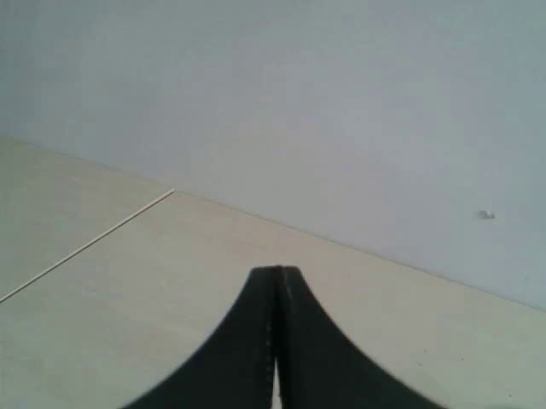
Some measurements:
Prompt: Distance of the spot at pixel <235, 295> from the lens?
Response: Around 53 centimetres.

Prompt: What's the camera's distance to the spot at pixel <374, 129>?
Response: Depth: 62 centimetres.

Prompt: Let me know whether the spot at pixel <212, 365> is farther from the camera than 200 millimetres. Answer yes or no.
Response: no

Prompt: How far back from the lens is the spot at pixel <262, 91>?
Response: 65 centimetres, roughly.

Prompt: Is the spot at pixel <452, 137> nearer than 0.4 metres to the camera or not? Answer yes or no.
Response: no

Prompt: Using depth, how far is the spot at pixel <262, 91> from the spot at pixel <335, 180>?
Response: Somewhere around 18 centimetres.

